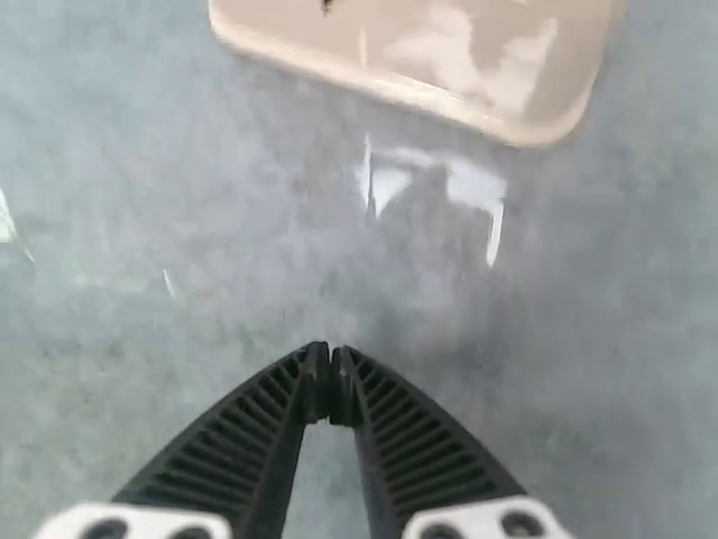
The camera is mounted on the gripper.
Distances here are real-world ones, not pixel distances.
What's the as-the-crow-flies distance from the spot at (314, 455) to the spot at (273, 69)? ~134 mm
Between the spot at (356, 358) and the spot at (494, 250), what's the distance? ~64 mm
Between the spot at (589, 213) and the spot at (516, 512), how far is it? ~115 mm
Estimate the camera's range to the spot at (356, 358). ~125 mm
Depth to the spot at (273, 69), please. ~185 mm
